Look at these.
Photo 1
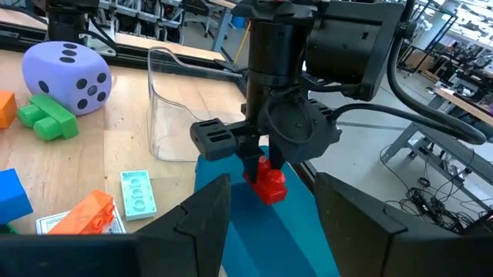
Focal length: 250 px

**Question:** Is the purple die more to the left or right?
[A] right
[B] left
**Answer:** [B] left

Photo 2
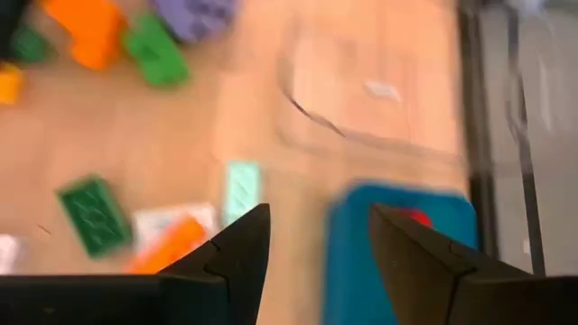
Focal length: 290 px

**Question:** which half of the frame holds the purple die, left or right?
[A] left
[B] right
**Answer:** [A] left

